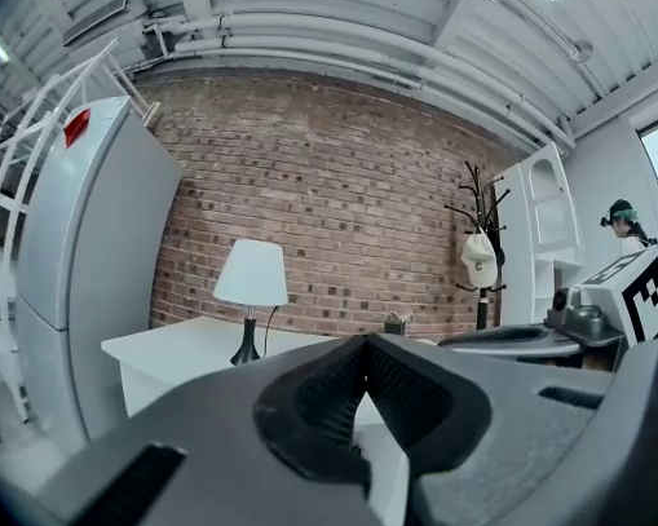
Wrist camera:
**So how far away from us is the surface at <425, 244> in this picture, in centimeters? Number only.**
107.8

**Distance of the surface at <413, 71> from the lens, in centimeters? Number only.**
92.2

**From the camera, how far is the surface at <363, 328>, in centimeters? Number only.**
101.8

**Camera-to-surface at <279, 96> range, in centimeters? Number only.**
110.7

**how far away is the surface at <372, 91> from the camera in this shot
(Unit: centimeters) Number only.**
116.2

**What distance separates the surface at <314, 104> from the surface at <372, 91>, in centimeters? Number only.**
50.1

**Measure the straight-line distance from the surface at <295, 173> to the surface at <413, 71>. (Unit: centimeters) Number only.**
114.6

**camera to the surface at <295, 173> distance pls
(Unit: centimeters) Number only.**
106.5

